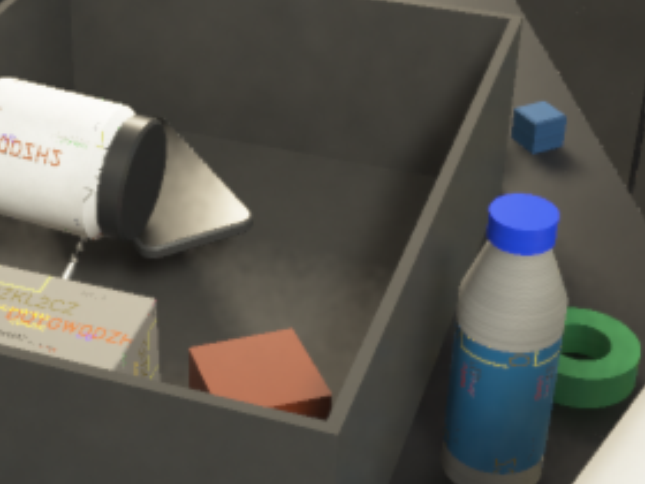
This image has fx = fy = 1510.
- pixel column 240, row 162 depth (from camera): 39 inches
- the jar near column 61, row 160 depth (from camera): 31 inches
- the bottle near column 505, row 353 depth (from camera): 27 inches
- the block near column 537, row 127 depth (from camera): 39 inches
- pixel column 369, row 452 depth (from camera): 26 inches
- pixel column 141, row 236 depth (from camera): 33 inches
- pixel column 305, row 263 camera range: 35 inches
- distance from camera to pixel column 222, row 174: 38 inches
